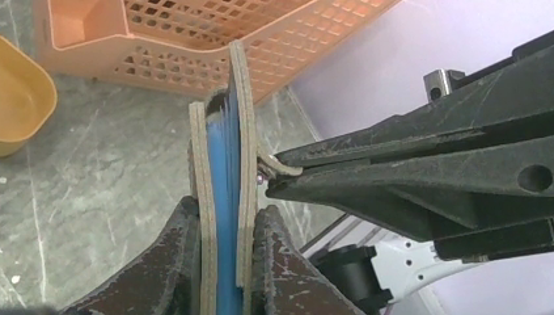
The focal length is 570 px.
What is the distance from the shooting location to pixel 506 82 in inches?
6.87

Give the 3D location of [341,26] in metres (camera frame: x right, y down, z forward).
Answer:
(0.077, -0.157, 0.679)

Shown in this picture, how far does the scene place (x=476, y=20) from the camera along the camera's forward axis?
0.759 meters

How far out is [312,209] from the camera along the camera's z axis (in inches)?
32.27

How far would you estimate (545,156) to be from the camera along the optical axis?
167 mm

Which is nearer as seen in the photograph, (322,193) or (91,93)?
(322,193)

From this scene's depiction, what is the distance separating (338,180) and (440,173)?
0.101 feet

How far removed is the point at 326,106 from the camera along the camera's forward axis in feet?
3.079

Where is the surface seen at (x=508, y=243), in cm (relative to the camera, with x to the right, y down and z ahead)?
(8.3, 3.0, 20.4)

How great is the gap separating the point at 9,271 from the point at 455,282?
0.665 meters

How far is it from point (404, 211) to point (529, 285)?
725 millimetres

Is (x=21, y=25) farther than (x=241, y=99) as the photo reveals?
Yes

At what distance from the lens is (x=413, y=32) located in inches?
32.12

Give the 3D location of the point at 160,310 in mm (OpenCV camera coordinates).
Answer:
(-16, 20, 76)

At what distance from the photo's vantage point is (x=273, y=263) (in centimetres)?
9.9

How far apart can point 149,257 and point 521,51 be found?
0.152 m

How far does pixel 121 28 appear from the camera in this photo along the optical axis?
0.597 m

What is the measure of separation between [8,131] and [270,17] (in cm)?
35.1

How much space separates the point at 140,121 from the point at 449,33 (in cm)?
43.9

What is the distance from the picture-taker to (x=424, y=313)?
899 mm

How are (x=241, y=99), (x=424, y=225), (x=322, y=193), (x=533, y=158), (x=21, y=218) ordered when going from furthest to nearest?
(x=21, y=218), (x=424, y=225), (x=322, y=193), (x=533, y=158), (x=241, y=99)

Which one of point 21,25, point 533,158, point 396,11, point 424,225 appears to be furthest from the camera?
point 396,11

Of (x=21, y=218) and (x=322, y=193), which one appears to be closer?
(x=322, y=193)
